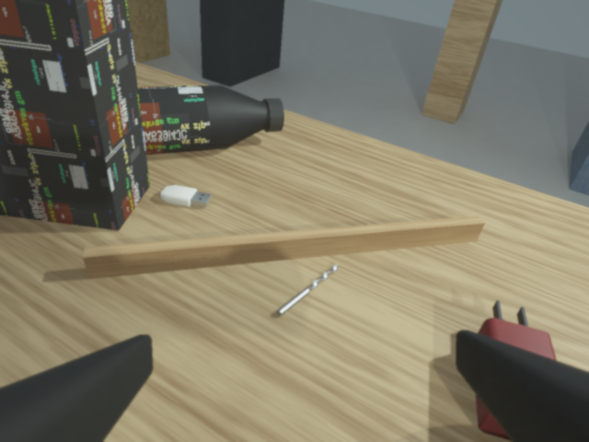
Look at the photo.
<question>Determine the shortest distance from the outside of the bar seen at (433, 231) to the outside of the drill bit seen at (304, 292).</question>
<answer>0.012 m</answer>
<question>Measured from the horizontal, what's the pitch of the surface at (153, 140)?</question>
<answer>80 deg</answer>
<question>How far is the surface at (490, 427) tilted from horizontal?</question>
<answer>90 deg</answer>
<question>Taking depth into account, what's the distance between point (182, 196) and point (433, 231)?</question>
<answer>0.176 m</answer>
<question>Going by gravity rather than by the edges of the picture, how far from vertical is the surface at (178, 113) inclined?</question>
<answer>33 deg</answer>
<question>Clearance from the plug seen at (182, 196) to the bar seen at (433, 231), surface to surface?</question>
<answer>0.052 m</answer>
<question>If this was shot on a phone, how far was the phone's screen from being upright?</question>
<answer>36 deg</answer>
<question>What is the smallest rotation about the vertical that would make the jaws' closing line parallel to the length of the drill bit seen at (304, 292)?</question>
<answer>49 deg</answer>
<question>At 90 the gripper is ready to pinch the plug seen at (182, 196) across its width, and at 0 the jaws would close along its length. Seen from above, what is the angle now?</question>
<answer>10 deg</answer>
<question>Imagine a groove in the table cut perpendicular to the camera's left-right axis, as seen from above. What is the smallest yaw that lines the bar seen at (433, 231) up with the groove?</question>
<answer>72 deg</answer>
